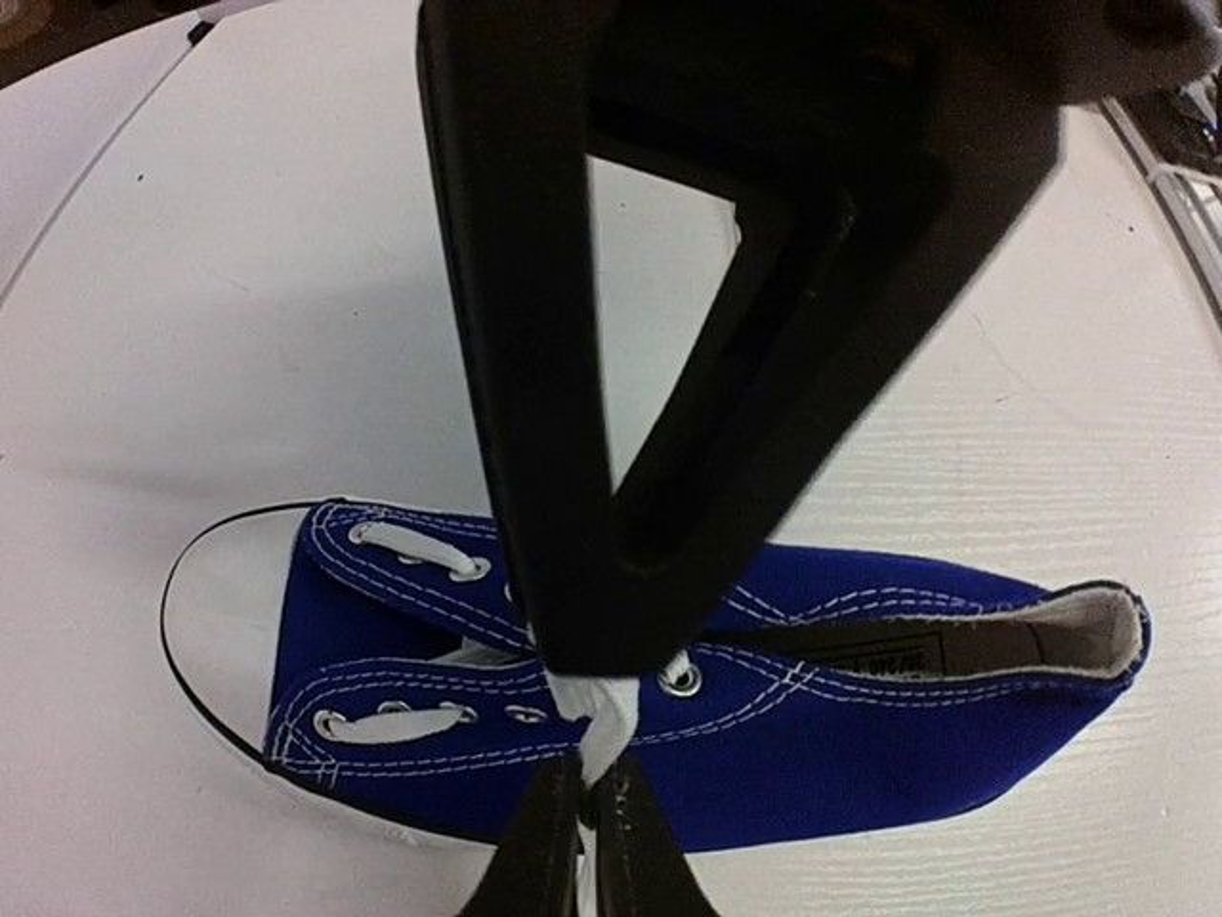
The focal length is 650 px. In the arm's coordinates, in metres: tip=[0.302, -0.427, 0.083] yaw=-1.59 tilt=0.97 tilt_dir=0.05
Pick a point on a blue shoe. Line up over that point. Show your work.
Blue shoe: at (860, 692)
Where the gripper would land: (627, 781)
Error right in the picture ~ 0.054 m
Error up in the picture ~ 0.015 m
Picture right, in the arm's axes = (cos(yaw), sin(yaw)) = (cos(-1.59), sin(-1.59)) = (-0.019, -1.000)
Picture up, in the arm's axes = (-sin(yaw), cos(yaw)) = (1.000, -0.019)
Move = error right * picture right + error up * picture up = 0.054 * (-0.019, -1.000) + 0.015 * (1.000, -0.019) = (0.014, -0.054) m
Target = tip + move = (0.302, -0.427) + (0.014, -0.054) = (0.316, -0.481) m
Distance to move = sqrt(0.014**2 + (-0.054)**2) = 0.056 m
Already lined up (within 0.02 m)? 0.056 >= 0.02, so no
